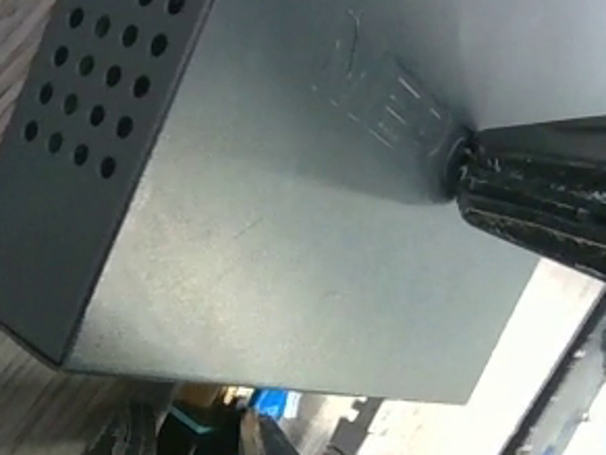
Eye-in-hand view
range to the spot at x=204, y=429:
13.8 cm
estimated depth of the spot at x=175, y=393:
15.0 cm
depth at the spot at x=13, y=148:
10.2 cm
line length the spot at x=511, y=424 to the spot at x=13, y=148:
36.3 cm
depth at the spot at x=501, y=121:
16.7 cm
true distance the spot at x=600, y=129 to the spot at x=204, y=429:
8.9 cm
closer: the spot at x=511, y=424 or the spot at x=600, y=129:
the spot at x=600, y=129
